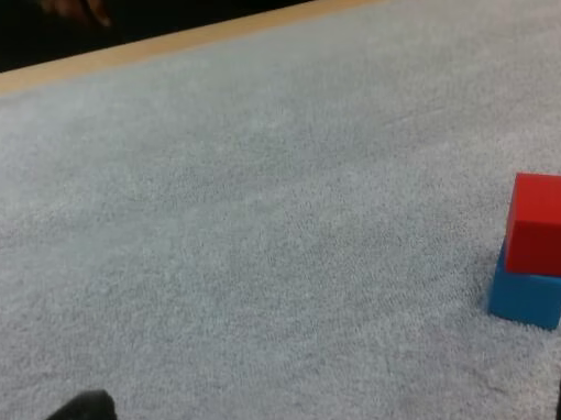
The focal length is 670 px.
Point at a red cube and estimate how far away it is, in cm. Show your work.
Position in the image: (551, 224)
Opposite edges: (547, 274), (556, 176)
Apparent span = sqrt((556 - 547)**2 + (274 - 176)**2) = 98 px
True span ~ 4.7 cm
Depth = focal length * true span / apparent span = 670 * 4.7 / 98 = 32.1 cm
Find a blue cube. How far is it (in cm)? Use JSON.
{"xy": [524, 298], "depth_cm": 34.9}
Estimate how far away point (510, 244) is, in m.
0.322
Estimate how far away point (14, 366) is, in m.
0.379
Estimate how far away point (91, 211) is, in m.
0.484
